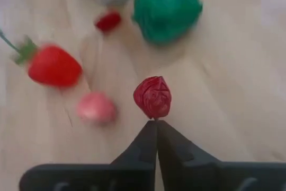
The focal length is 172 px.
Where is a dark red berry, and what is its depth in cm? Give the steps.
Location: (153, 96)
Edge pixels: (144, 80), (163, 116)
Size in pixels = sqrt((163 - 144)^2 + (116 - 80)^2) = 41 px
Physical size: about 2.4 cm
Distance from the camera = focal length * physical size / size in pixels = 172 * 2.4 / 41 = 10.1 cm
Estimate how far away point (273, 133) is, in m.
0.113
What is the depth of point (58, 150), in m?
0.147
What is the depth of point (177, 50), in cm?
15.4
